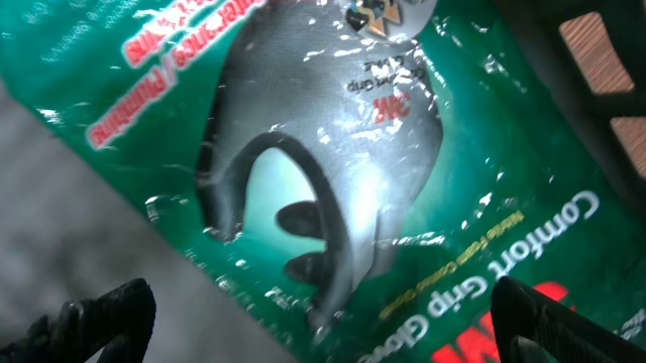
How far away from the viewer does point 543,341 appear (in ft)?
0.23

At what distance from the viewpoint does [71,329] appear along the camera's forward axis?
67 mm

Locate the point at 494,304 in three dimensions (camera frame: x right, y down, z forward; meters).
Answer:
(0.048, 0.034, 0.092)

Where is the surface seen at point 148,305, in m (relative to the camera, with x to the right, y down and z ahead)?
(-0.049, 0.034, 0.091)

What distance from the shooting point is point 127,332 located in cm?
8.1

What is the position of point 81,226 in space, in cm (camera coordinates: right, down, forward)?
(-9.5, 1.7, 12.7)

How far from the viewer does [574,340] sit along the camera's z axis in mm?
64

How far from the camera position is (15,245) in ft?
0.42

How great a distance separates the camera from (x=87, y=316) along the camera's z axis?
7.1cm

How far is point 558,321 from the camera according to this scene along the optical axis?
69mm

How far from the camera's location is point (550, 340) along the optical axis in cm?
6.9

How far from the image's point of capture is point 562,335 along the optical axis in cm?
6.7
